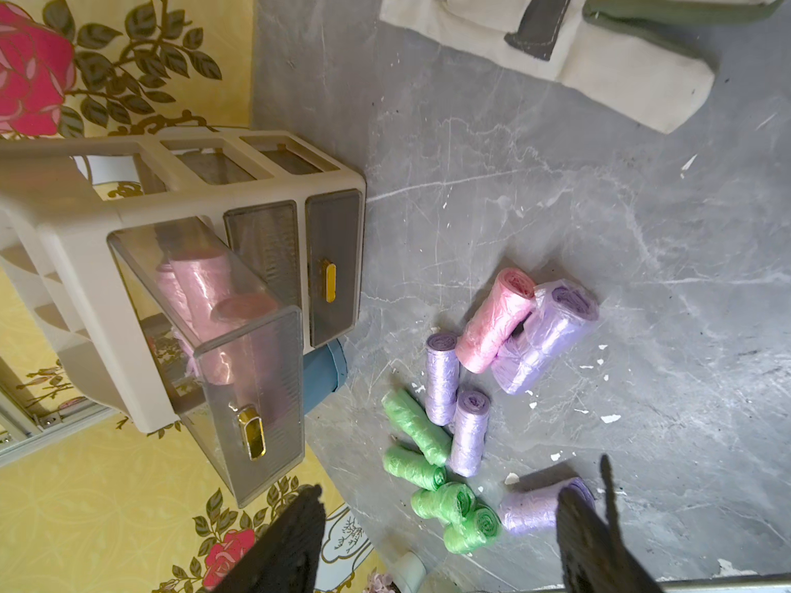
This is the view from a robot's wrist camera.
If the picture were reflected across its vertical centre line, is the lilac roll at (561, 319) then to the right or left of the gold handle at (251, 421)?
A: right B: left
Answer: B
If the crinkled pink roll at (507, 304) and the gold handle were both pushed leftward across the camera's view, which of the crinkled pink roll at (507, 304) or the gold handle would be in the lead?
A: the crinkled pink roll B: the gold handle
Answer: B
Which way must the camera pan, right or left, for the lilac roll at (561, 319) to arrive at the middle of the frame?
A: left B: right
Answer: B
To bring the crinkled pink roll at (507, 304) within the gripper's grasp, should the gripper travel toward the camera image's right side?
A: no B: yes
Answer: B
